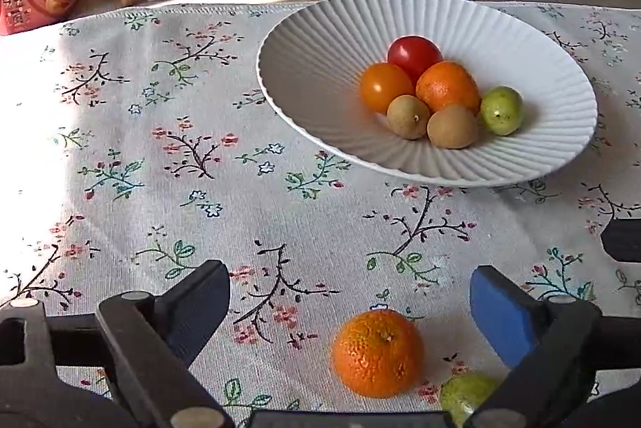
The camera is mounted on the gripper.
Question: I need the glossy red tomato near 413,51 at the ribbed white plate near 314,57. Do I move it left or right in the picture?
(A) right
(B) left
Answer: (B) left

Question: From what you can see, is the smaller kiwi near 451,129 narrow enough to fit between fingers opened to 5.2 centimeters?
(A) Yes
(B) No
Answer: (A) Yes

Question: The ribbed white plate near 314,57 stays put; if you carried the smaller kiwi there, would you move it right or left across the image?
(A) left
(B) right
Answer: (A) left

